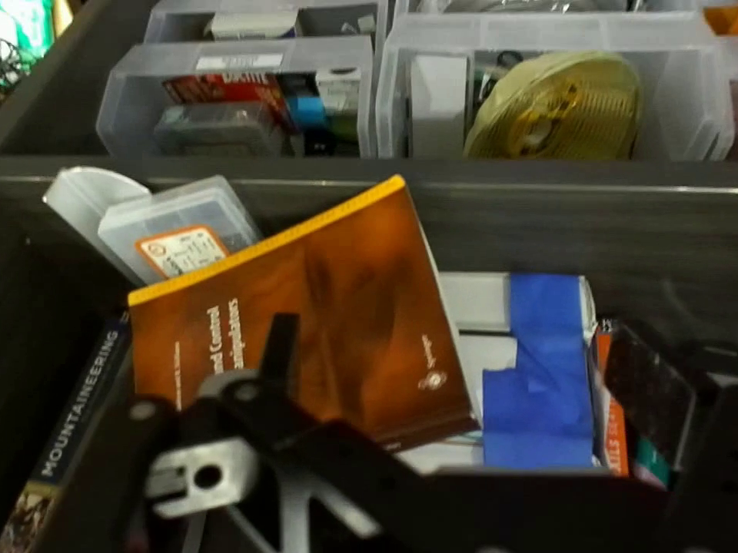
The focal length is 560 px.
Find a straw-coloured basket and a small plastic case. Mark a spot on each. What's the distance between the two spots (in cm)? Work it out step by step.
Straw-coloured basket: at (589, 116), depth ≈ 55.2 cm
Small plastic case: at (190, 223), depth ≈ 38.7 cm
Gap across the image ≈ 36.3 cm
Depth gap = 55.2 - 38.7 = 16.5 cm
Total distance = sqrt(gap across the image^2 + depth gap^2) = sqrt(36.3^2 + 16.5^2) = 39.9 cm
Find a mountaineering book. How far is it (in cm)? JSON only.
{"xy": [79, 407], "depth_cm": 49.5}
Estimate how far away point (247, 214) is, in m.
0.403
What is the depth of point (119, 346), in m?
0.534
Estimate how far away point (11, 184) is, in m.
0.419
